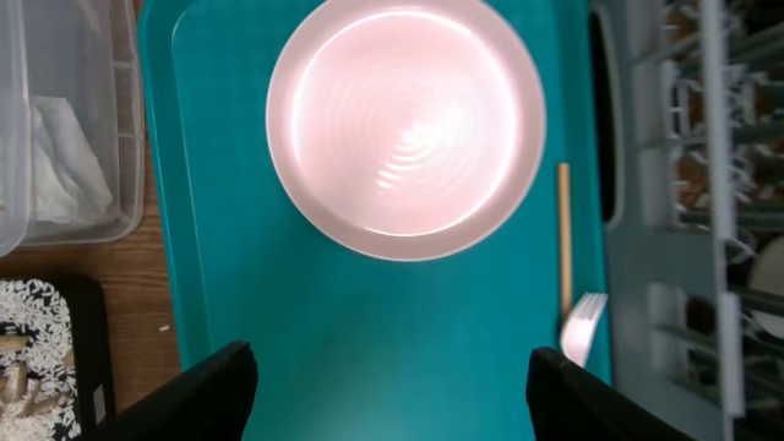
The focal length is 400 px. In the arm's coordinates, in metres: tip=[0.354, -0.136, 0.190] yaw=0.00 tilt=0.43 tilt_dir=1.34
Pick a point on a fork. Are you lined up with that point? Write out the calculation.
Fork: pixel (578, 330)
Going straight down, the gripper lands at: (363, 257)
Error right in the picture ≈ 0.155 m
Error up in the picture ≈ -0.052 m
Picture right, in the arm's axes = (cos(yaw), sin(yaw)) = (cos(0.00), sin(0.00)) = (1.000, 0.000)
Picture up, in the arm's axes = (-sin(yaw), cos(yaw)) = (0.000, 1.000)
Move = error right × picture right + error up × picture up = 0.155 × (1.000, 0.000) + (-0.052) × (0.000, 1.000) = (0.155, -0.052) m
New position = tip + move = (0.354, -0.136) + (0.155, -0.052) = (0.509, -0.188) m
Distance to move = √(0.155² + (-0.052)²) = 0.163 m
Lined up (within 0.02 m)? 0.163 ≥ 0.02, so no
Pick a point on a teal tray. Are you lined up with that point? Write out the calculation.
Teal tray: pixel (393, 343)
Going straight down, the gripper lands at: (363, 257)
Error right in the picture ≈ 0.022 m
Error up in the picture ≈ -0.064 m
Picture right, in the arm's axes = (cos(yaw), sin(yaw)) = (cos(0.00), sin(0.00)) = (1.000, 0.000)
Picture up, in the arm's axes = (-sin(yaw), cos(yaw)) = (0.000, 1.000)
Move = error right × picture right + error up × picture up = 0.022 × (1.000, 0.000) + (-0.064) × (0.000, 1.000) = (0.022, -0.064) m
New position = tip + move = (0.354, -0.136) + (0.022, -0.064) = (0.376, -0.200) m
Distance to move = √(0.022² + (-0.064)²) = 0.068 m
Lined up (within 0.02 m)? 0.068 ≥ 0.02, so no
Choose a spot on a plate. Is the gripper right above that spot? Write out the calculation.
Plate: pixel (407, 97)
Going straight down, the gripper lands at: (363, 257)
Error right in the picture ≈ 0.029 m
Error up in the picture ≈ 0.113 m
Picture right, in the arm's axes = (cos(yaw), sin(yaw)) = (cos(0.00), sin(0.00)) = (1.000, 0.000)
Picture up, in the arm's axes = (-sin(yaw), cos(yaw)) = (0.000, 1.000)
Move = error right × picture right + error up × picture up = 0.029 × (1.000, 0.000) + 0.113 × (0.000, 1.000) = (0.029, 0.113) m
New position = tip + move = (0.354, -0.136) + (0.029, 0.113) = (0.383, -0.023) m
Distance to move = √(0.029² + 0.113²) = 0.117 m
Lined up (within 0.02 m)? 0.117 ≥ 0.02, so no
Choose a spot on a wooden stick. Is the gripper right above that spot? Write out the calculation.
Wooden stick: pixel (565, 200)
Going straight down, the gripper lands at: (363, 257)
Error right in the picture ≈ 0.148 m
Error up in the picture ≈ 0.042 m
Picture right, in the arm's axes = (cos(yaw), sin(yaw)) = (cos(0.00), sin(0.00)) = (1.000, 0.000)
Picture up, in the arm's axes = (-sin(yaw), cos(yaw)) = (0.000, 1.000)
Move = error right × picture right + error up × picture up = 0.148 × (1.000, 0.000) + 0.042 × (0.000, 1.000) = (0.148, 0.042) m
New position = tip + move = (0.354, -0.136) + (0.148, 0.042) = (0.502, -0.094) m
Distance to move = √(0.148² + 0.042²) = 0.154 m
Lined up (within 0.02 m)? 0.154 ≥ 0.02, so no
